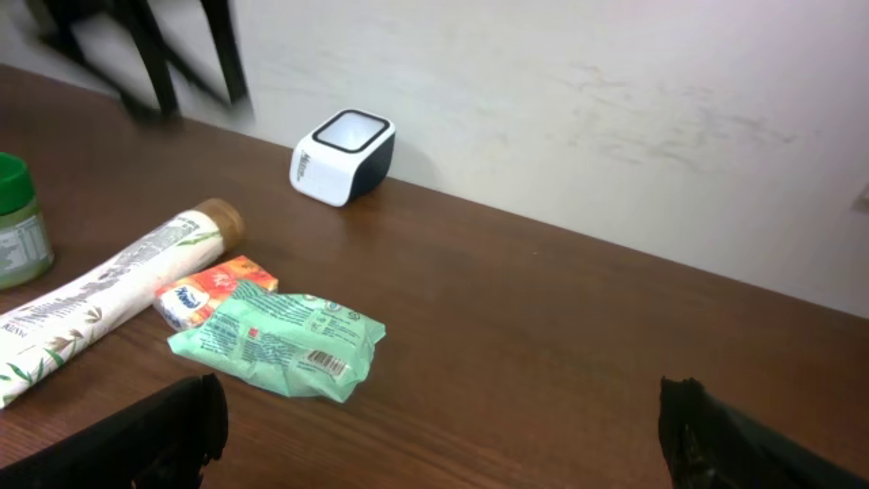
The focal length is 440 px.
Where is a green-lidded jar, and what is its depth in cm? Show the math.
Location: (25, 249)
Endpoints: (26, 166), (26, 280)
Apparent size = 280 - 166 = 114 px
Physical size ≈ 8.5 cm
Distance from the camera = focal length * physical size / apparent size = 440 * 8.5 / 114 = 32.8 cm
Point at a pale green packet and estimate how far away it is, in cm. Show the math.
Location: (291, 341)
Endpoints: (212, 316), (368, 368)
Apparent size = sqrt((368 - 212)^2 + (368 - 316)^2) = 164 px
Physical size ≈ 10.7 cm
Distance from the camera = focal length * physical size / apparent size = 440 * 10.7 / 164 = 28.7 cm
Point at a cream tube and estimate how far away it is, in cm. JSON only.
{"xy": [61, 321], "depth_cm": 27.3}
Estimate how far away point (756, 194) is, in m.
0.521
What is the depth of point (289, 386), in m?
0.279
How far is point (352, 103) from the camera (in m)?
0.619
